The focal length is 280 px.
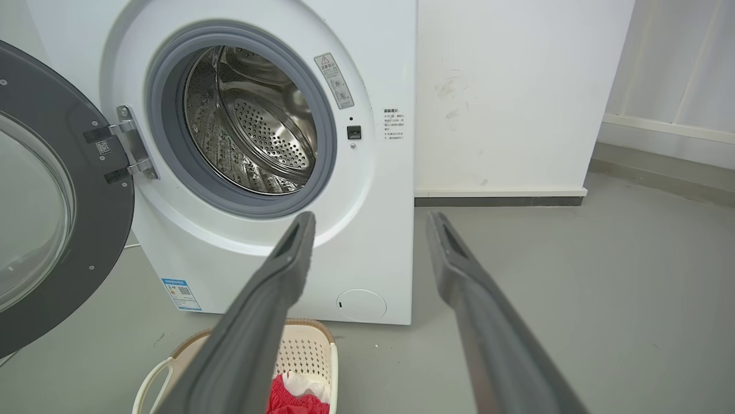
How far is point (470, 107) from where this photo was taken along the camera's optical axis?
37.76 inches

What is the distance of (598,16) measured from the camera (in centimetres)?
78.7

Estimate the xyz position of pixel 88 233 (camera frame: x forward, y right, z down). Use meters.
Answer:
(0.464, -0.463, 0.047)

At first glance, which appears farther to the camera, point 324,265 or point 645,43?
point 645,43

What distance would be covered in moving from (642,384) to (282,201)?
2.655 ft

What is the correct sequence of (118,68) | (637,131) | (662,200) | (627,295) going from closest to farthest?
(118,68) < (627,295) < (662,200) < (637,131)

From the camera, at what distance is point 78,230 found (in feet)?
1.480

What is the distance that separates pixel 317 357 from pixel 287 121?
64.3 cm

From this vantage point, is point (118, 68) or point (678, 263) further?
point (678, 263)

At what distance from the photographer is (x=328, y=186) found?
0.522 meters

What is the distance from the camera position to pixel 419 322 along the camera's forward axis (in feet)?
2.317

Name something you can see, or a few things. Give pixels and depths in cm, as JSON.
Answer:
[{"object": "door", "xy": [51, 189], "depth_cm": 41.2}]

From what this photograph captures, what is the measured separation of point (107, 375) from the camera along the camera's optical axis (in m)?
0.633

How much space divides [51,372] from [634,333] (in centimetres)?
138.5

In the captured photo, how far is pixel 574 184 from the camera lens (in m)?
1.044

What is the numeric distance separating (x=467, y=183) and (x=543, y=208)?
1.041 ft

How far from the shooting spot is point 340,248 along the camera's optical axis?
0.568 m

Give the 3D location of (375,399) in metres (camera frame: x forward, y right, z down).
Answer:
(0.561, 0.023, 0.388)
